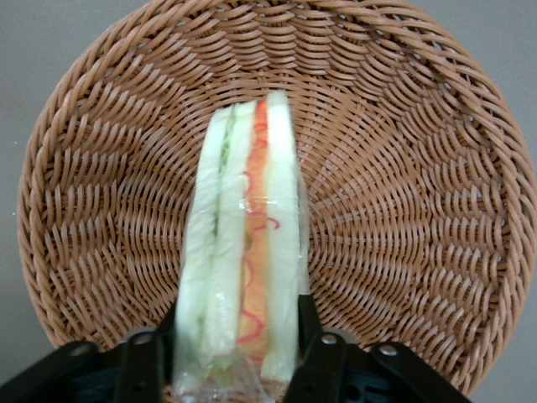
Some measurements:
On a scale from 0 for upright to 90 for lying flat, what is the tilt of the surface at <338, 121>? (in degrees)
86
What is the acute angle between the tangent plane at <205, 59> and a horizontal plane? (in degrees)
62
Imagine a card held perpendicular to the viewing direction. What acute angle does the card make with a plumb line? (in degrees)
80
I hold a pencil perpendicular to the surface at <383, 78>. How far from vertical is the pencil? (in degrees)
60
